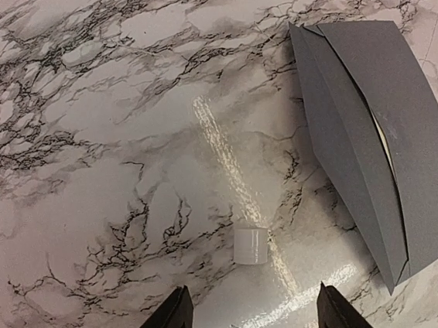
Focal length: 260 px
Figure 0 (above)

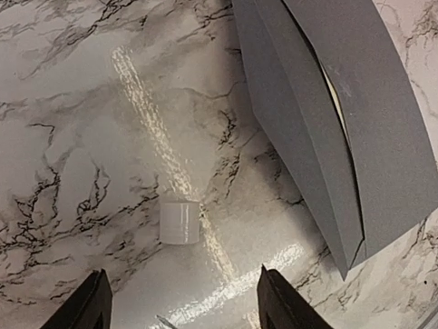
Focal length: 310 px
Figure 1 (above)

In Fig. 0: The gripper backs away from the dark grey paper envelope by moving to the left.
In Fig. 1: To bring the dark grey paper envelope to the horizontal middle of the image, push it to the left.
